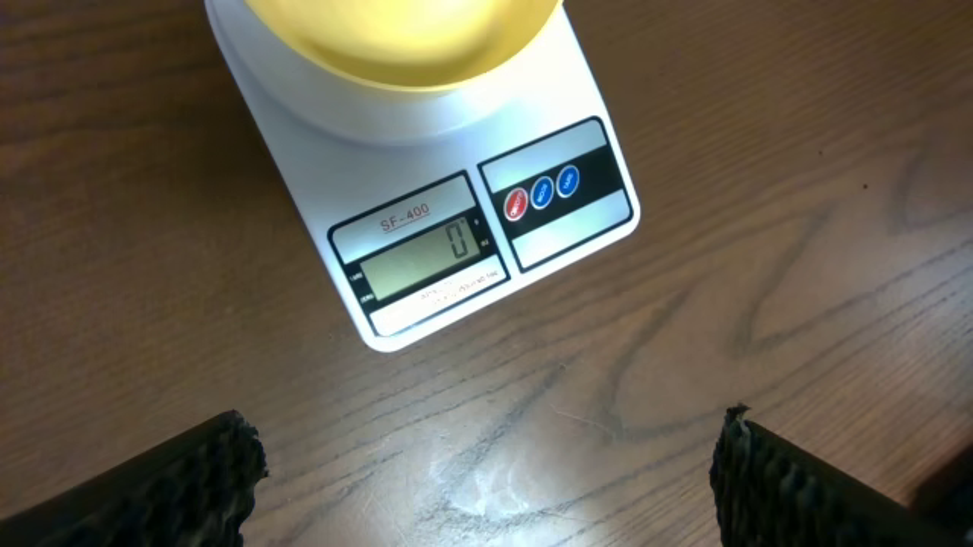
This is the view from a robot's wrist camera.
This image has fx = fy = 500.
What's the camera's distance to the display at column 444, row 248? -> About 0.224 metres.
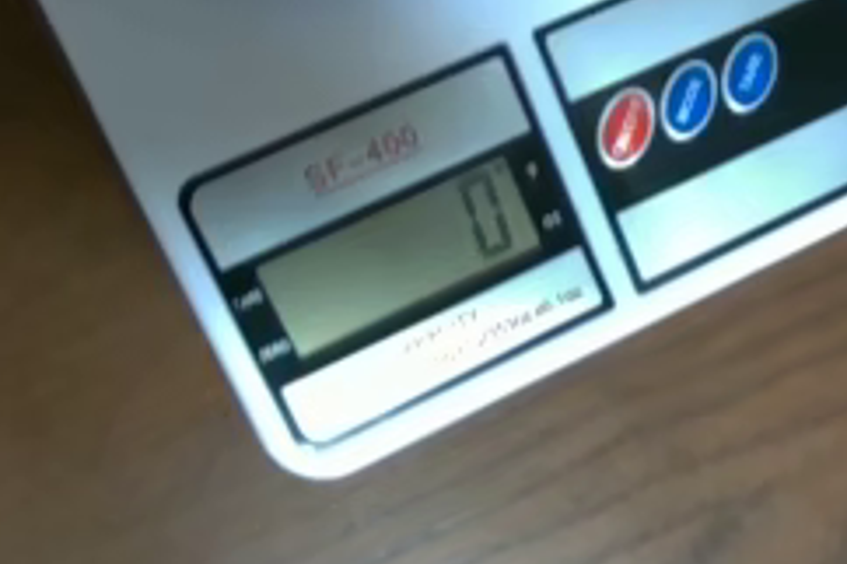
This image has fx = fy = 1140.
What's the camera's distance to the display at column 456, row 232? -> About 0.217 metres.
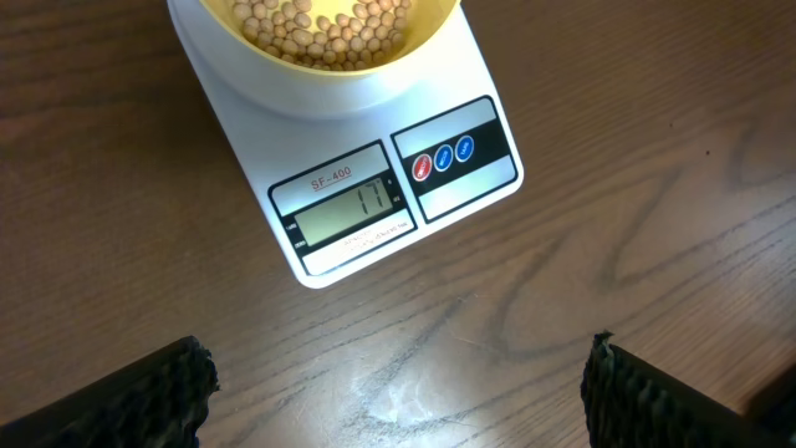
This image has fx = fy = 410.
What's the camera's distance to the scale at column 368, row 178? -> About 0.224 metres.
